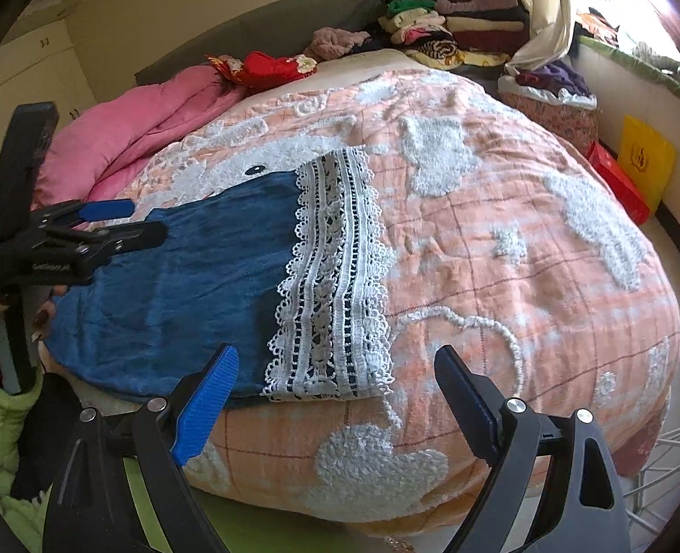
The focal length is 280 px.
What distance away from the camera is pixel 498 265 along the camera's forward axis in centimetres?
15.8

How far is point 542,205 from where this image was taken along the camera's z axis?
178 millimetres

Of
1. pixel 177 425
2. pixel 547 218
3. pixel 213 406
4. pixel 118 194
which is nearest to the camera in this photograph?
pixel 177 425

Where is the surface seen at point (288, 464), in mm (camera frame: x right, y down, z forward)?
(-30, 112, 133)

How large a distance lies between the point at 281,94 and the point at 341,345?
90.3 cm

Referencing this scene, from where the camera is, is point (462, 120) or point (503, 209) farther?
point (462, 120)

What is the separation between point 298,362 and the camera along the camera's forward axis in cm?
13.5

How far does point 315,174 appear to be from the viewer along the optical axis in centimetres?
23.3

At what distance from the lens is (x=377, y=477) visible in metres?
0.121

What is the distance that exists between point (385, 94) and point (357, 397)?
1.767 ft

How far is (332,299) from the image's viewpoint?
0.467ft

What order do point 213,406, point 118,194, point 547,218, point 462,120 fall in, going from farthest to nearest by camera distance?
1. point 118,194
2. point 462,120
3. point 547,218
4. point 213,406

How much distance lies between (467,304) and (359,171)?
0.433 feet

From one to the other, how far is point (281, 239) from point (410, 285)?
0.108m

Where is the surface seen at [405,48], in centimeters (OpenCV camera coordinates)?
(38.9, -132.8, 115.5)

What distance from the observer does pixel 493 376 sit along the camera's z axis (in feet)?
0.400

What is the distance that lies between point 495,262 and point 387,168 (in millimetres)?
142

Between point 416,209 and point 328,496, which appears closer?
point 328,496

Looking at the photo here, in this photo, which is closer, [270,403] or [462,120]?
[270,403]

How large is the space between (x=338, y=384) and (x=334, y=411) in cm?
3.0

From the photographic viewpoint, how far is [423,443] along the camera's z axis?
11.9 cm

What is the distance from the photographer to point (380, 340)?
124 millimetres

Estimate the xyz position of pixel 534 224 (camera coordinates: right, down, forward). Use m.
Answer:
(0.150, -0.040, 0.170)
